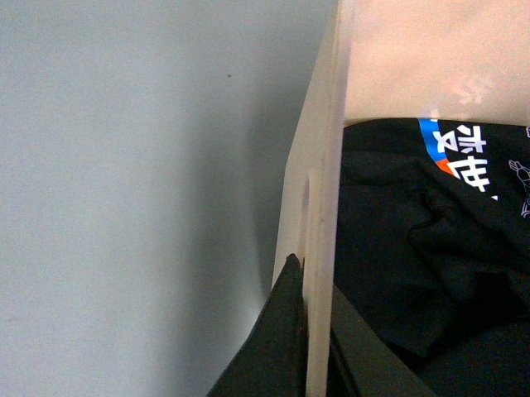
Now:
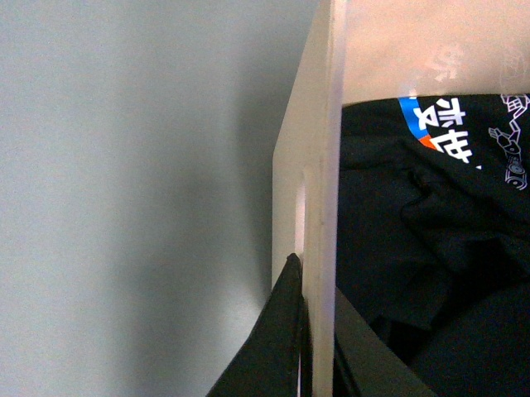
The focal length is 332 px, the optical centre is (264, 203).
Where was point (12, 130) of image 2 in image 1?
[51, 299]
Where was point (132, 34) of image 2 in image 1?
[153, 206]
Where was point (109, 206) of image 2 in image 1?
[134, 368]
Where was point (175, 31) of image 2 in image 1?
[191, 202]
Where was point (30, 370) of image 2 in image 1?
out of view
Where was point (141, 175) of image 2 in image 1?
[162, 338]
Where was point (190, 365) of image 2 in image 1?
out of view
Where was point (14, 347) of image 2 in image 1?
out of view
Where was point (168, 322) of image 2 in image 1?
out of view
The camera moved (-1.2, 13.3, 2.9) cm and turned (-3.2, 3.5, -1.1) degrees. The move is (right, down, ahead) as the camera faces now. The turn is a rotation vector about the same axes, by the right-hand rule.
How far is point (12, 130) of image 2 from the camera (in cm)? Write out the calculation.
Match in image 1: (51, 299)
Lens distortion: small
Without the rotation = (51, 299) rotated by (3.2, -3.5, 1.1) degrees = (23, 278)
Shift in y = 278 - 130 = 148 px
Pixels from centre = 278 - 203 = 75 px
Depth = (focal length * move down - pixels from centre * move ahead) / shift = (332 * 13.3 - 75 * 2.9) / 148 = (4415.6 - 217.5) / 148 = 4198.1 / 148 = 28.4 cm
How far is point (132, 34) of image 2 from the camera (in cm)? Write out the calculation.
Match in image 1: (153, 206)
Lens distortion: small
Without the rotation = (153, 206) rotated by (3.2, -3.5, 1.1) degrees = (130, 185)
Shift in y = 185 - 34 = 151 px
Pixels from centre = 185 - 203 = -18 px
Depth = (focal length * move down - pixels from centre * move ahead) / shift = (332 * 13.3 - (-18) * 2.9) / 151 = (4415.6 - (-52.2)) / 151 = 4467.8 / 151 = 29.6 cm
